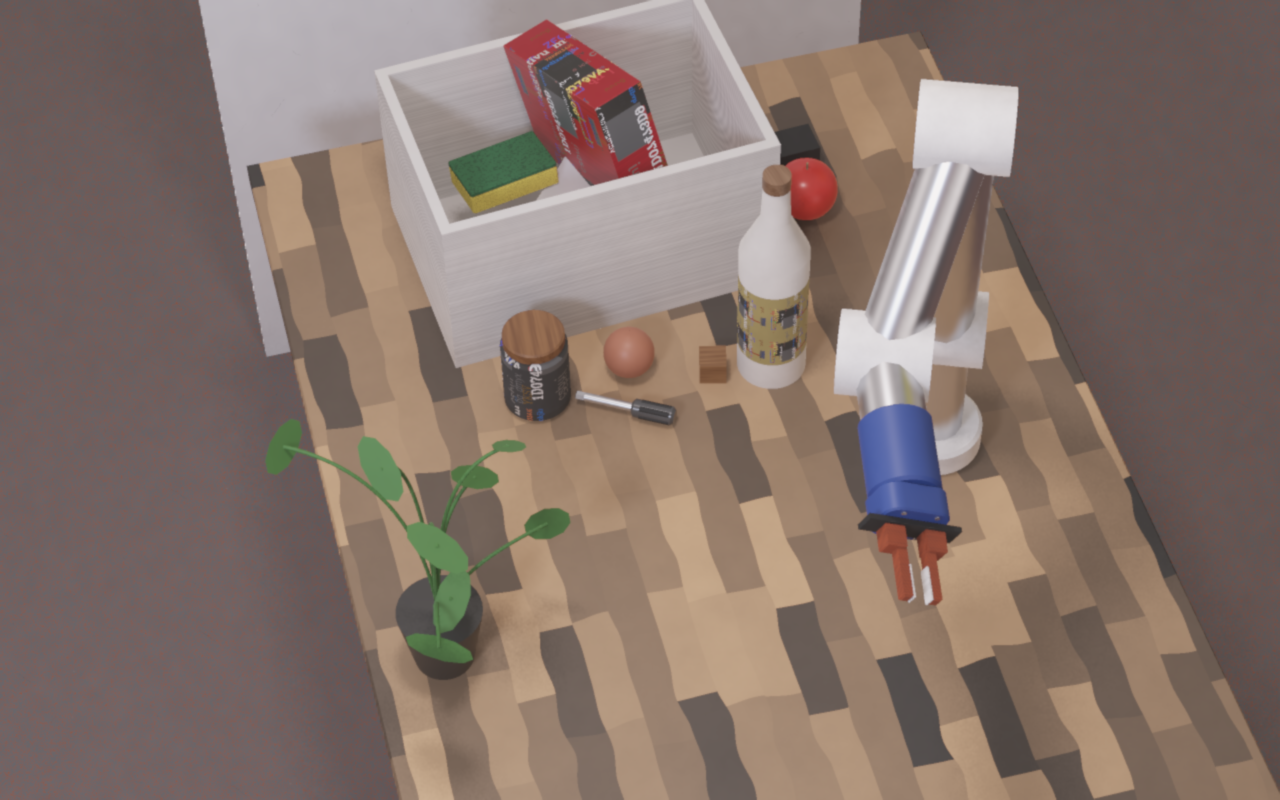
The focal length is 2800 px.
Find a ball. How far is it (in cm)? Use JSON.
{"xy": [628, 352], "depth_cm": 305.5}
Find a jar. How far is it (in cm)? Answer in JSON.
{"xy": [535, 365], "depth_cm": 298.6}
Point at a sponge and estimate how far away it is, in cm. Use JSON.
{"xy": [503, 172], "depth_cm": 310.5}
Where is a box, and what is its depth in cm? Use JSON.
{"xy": [584, 106], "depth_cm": 299.8}
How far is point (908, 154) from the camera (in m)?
3.304
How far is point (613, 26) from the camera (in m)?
3.151
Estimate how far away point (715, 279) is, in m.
3.147
